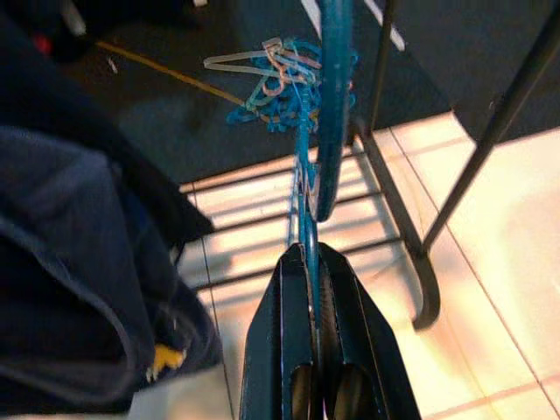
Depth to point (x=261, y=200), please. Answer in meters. 0.918 meters
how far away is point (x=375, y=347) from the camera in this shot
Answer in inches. 2.8 inches
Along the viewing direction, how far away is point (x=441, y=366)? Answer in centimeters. 70.9 centimeters
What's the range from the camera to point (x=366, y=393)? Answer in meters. 0.065 meters
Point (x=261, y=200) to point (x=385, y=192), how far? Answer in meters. 0.320 meters
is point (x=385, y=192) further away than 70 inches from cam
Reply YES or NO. NO
